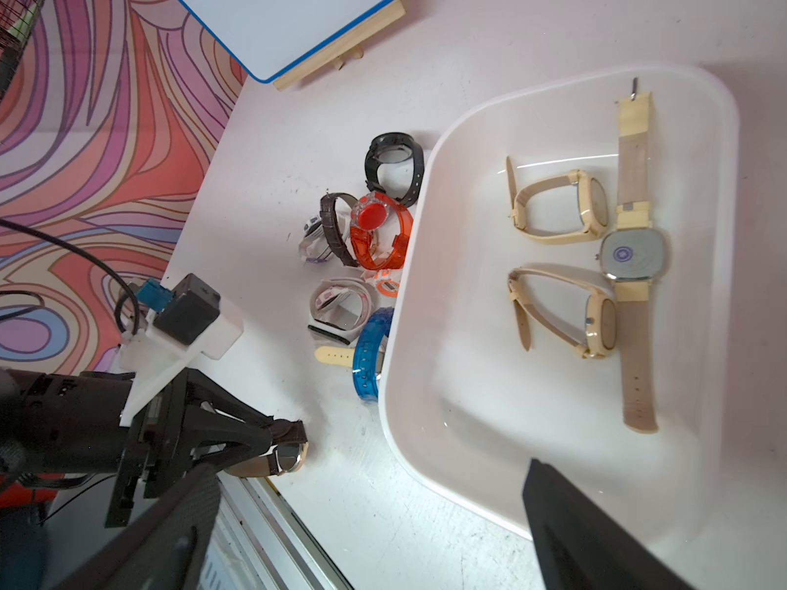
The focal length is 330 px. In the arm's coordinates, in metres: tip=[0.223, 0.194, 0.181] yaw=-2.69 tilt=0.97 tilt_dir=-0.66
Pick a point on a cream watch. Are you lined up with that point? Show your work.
Cream watch: at (632, 247)
Going straight down, the gripper lands at: (510, 455)
Error right in the image ≈ 0.093 m
Error up in the image ≈ 0.121 m
Image right, in the arm's axes = (cos(yaw), sin(yaw)) = (cos(-2.69), sin(-2.69)) = (-0.900, -0.436)
Image up, in the arm's axes = (-sin(yaw), cos(yaw)) = (0.436, -0.900)
Move = error right × image right + error up × image up = 0.093 × (-0.900, -0.436) + 0.121 × (0.436, -0.900) = (-0.031, -0.149) m
Target = tip + move = (0.223, 0.194) + (-0.031, -0.149) = (0.192, 0.045) m
Length of the move = √((-0.031)² + (-0.149)²) = 0.152 m
Lined up (within 0.02 m)? 0.152 ≥ 0.02, so no
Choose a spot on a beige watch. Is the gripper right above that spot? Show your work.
Beige watch: at (596, 347)
Going straight down, the gripper lands at: (510, 455)
Error right in the image ≈ 0.061 m
Error up in the image ≈ 0.059 m
Image right, in the arm's axes = (cos(yaw), sin(yaw)) = (cos(-2.69), sin(-2.69)) = (-0.900, -0.436)
Image up, in the arm's axes = (-sin(yaw), cos(yaw)) = (0.436, -0.900)
Move = error right × image right + error up × image up = 0.061 × (-0.900, -0.436) + 0.059 × (0.436, -0.900) = (-0.029, -0.080) m
Target = tip + move = (0.223, 0.194) + (-0.029, -0.080) = (0.194, 0.114) m
Length of the move = √((-0.029)² + (-0.080)²) = 0.085 m
Lined up (within 0.02 m)? 0.085 ≥ 0.02, so no
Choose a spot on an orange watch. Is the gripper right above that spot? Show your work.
Orange watch: at (370, 214)
Going straight down, the gripper lands at: (510, 455)
Error right in the image ≈ -0.100 m
Error up in the image ≈ 0.199 m
Image right, in the arm's axes = (cos(yaw), sin(yaw)) = (cos(-2.69), sin(-2.69)) = (-0.900, -0.436)
Image up, in the arm's axes = (-sin(yaw), cos(yaw)) = (0.436, -0.900)
Move = error right × image right + error up × image up = -0.100 × (-0.900, -0.436) + 0.199 × (0.436, -0.900) = (0.177, -0.136) m
Target = tip + move = (0.223, 0.194) + (0.177, -0.136) = (0.400, 0.058) m
Length of the move = √(0.177² + (-0.136)²) = 0.223 m
Lined up (within 0.02 m)? 0.223 ≥ 0.02, so no
